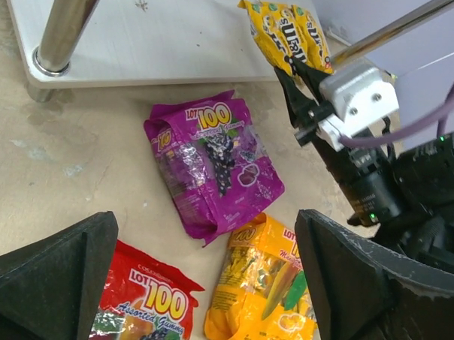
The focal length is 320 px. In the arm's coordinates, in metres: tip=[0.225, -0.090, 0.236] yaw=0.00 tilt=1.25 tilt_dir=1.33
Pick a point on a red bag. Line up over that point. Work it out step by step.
Red bag: at (147, 302)
Where the gripper would land: (80, 247)
Error right in the image ≈ 0.040 m
Error up in the image ≈ -0.047 m
Image right, in the arm's axes = (cos(yaw), sin(yaw)) = (cos(0.00), sin(0.00)) = (1.000, 0.000)
Image up, in the arm's axes = (-sin(yaw), cos(yaw)) = (0.000, 1.000)
Move = error right × image right + error up × image up = 0.040 × (1.000, 0.000) + (-0.047) × (0.000, 1.000) = (0.040, -0.047) m
Goal = tip + move = (0.225, -0.090) + (0.040, -0.047) = (0.265, -0.137) m
Length of the move = √(0.040² + (-0.047)²) = 0.062 m
Lined up already (within 0.02 m)? 0.062 ≥ 0.02, so no
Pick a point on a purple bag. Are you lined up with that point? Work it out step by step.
Purple bag: at (225, 185)
Where the gripper would land: (80, 247)
Error right in the image ≈ 0.144 m
Error up in the image ≈ 0.078 m
Image right, in the arm's axes = (cos(yaw), sin(yaw)) = (cos(0.00), sin(0.00)) = (1.000, 0.000)
Image up, in the arm's axes = (-sin(yaw), cos(yaw)) = (0.000, 1.000)
Move = error right × image right + error up × image up = 0.144 × (1.000, 0.000) + 0.078 × (0.000, 1.000) = (0.144, 0.078) m
Goal = tip + move = (0.225, -0.090) + (0.144, 0.078) = (0.369, -0.012) m
Length of the move = √(0.144² + 0.078²) = 0.164 m
Lined up (within 0.02 m)? 0.164 ≥ 0.02, so no
